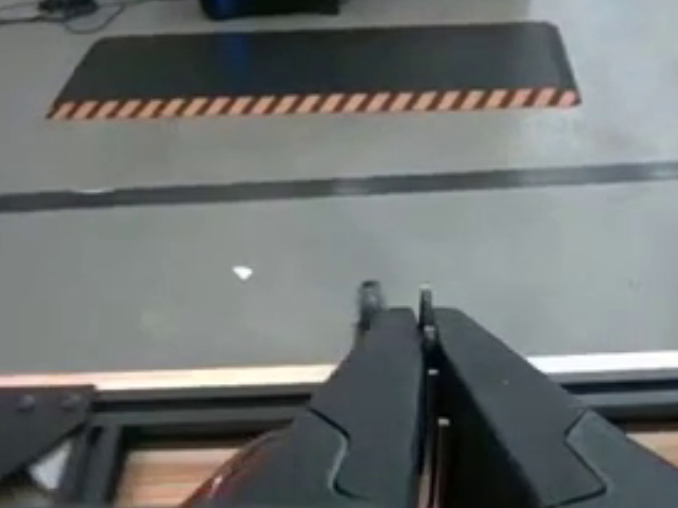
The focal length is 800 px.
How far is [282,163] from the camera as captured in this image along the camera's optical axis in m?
2.055

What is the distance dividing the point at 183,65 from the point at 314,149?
2.191 ft

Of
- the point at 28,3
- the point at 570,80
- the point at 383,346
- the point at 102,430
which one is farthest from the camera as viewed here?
the point at 28,3

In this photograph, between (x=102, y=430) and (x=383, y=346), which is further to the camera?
(x=102, y=430)

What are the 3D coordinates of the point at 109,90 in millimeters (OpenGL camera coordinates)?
(-698, 502, -2424)

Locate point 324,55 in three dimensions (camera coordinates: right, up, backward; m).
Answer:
(-0.046, 0.626, -2.486)

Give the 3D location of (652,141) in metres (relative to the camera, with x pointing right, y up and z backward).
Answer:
(0.799, 0.287, -2.005)

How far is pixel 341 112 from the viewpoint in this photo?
222.2 centimetres

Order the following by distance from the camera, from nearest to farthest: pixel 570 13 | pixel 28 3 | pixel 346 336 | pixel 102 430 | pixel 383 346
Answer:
pixel 383 346
pixel 102 430
pixel 346 336
pixel 570 13
pixel 28 3

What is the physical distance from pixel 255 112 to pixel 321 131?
229mm

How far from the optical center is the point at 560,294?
1.629 metres

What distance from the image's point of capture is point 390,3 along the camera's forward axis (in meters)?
2.734

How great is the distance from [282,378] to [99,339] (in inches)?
53.33

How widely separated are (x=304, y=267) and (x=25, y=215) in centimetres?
74.0

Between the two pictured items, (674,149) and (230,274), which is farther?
(674,149)

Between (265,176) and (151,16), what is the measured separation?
3.698ft

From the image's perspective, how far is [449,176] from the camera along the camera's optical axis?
1963mm

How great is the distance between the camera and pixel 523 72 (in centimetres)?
231.3

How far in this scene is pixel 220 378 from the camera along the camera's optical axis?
37.4cm

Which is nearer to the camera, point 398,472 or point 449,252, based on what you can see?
point 398,472

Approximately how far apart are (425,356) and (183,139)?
2.164 m

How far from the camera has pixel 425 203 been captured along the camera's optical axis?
1.885 meters

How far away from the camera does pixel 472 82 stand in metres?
2.286
